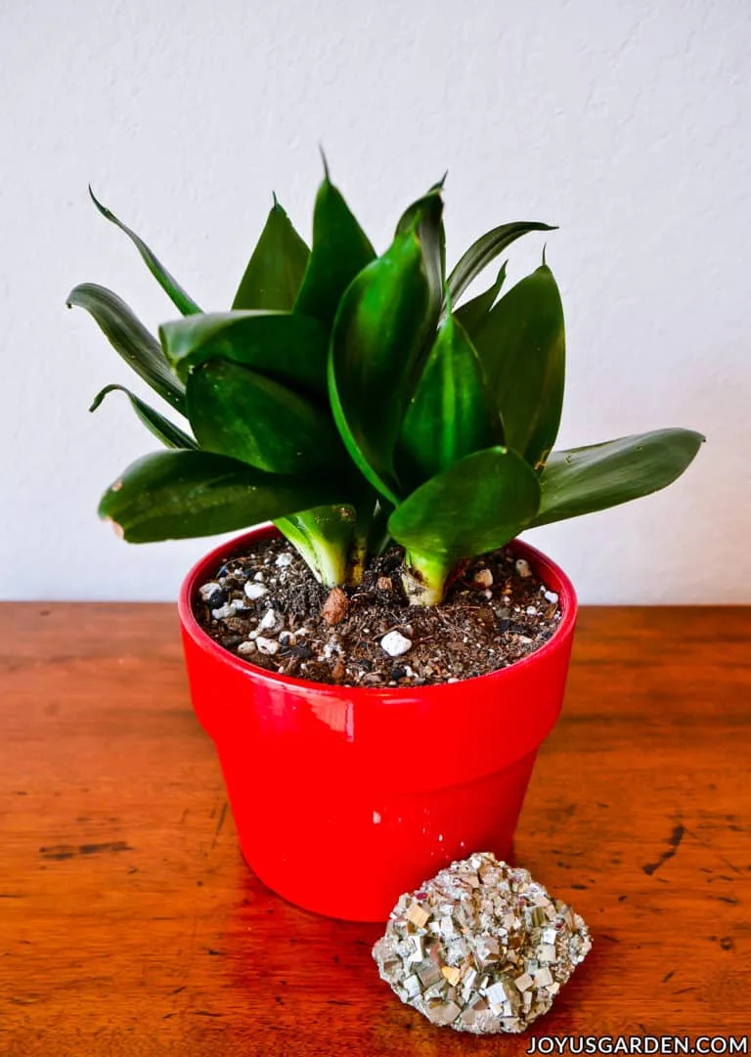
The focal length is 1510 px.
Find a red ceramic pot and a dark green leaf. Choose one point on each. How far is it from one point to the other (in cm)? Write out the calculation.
Red ceramic pot: pixel (371, 762), depth ~ 54.7 cm
Dark green leaf: pixel (384, 344), depth ~ 51.7 cm
Offset in the image plane ~ 14.8 cm
Depth offset = 54.7 - 51.7 = 3.0 cm
Distance = sqrt(offset in the image plane**2 + depth offset**2) = sqrt(14.8**2 + 3.0**2) = 15.1 cm
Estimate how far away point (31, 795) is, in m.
0.670
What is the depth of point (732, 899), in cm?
60.6
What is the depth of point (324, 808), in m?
0.569
